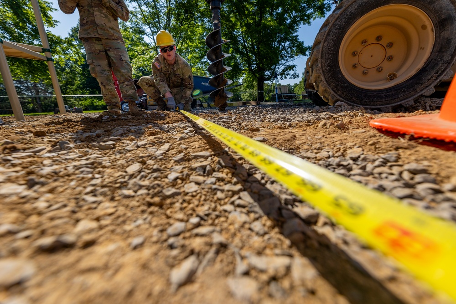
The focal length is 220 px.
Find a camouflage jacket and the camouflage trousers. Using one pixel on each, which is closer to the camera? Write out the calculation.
Camouflage jacket: pixel (172, 75), depth ≈ 297.3 cm
Camouflage trousers: pixel (104, 66), depth ≈ 211.4 cm
Comparison: 211.4 < 297.3
Closer: camouflage trousers
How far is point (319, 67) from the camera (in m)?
1.653
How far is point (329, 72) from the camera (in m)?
1.646
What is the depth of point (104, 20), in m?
2.032
